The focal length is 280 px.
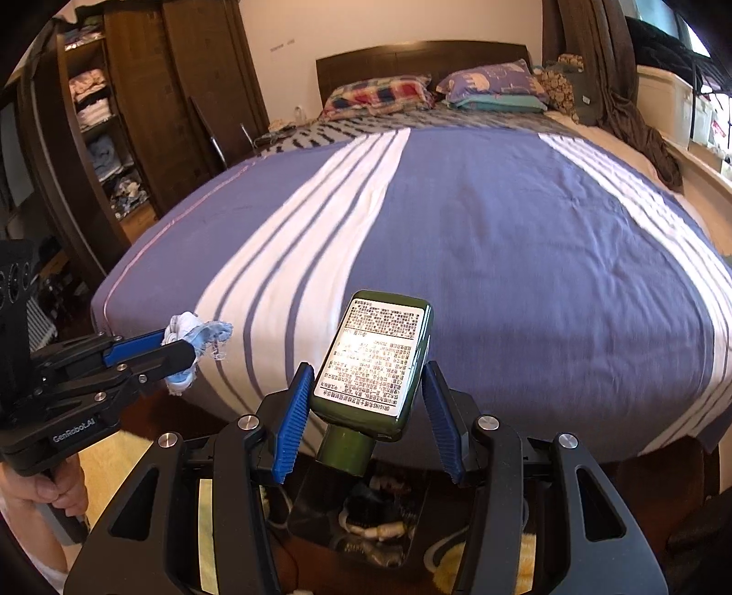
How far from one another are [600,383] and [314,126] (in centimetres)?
173.2

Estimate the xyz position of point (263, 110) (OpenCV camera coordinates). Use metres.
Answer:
(-0.846, -1.594, 1.850)

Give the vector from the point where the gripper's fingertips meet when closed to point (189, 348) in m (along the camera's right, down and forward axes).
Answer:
(-0.107, -0.009, 0.015)

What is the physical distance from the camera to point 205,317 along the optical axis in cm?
30.4

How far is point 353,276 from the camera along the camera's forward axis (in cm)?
28.2

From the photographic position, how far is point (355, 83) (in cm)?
141.1

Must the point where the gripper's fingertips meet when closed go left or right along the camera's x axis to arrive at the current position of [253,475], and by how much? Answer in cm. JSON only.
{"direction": "left", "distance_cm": 3.2}

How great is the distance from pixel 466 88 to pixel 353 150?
101.3cm

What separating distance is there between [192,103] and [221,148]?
15.70 inches

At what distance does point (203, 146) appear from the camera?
141.0 cm

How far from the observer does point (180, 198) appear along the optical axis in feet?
4.445

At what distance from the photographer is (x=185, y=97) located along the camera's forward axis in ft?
3.715

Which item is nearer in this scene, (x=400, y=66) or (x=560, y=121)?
(x=560, y=121)

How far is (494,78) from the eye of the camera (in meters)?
1.095

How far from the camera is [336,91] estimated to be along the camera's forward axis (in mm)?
1421

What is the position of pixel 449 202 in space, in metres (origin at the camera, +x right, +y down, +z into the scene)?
(0.120, -0.139, 0.370)

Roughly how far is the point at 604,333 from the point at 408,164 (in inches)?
19.63

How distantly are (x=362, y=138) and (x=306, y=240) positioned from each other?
27.72 inches

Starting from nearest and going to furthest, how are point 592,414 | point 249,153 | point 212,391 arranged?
point 592,414, point 212,391, point 249,153

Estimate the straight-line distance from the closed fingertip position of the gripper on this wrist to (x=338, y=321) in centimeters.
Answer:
13.2

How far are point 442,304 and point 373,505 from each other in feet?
1.682

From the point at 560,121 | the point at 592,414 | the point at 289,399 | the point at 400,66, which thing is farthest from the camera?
the point at 400,66

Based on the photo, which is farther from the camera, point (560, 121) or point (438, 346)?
point (560, 121)

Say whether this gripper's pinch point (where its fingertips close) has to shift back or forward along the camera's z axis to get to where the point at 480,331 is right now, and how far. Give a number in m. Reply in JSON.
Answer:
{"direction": "forward", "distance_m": 0.087}

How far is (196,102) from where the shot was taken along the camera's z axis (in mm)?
1197

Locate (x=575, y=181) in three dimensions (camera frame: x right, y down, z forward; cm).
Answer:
(42.1, -23.9, 40.9)

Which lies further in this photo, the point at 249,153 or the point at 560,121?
the point at 249,153
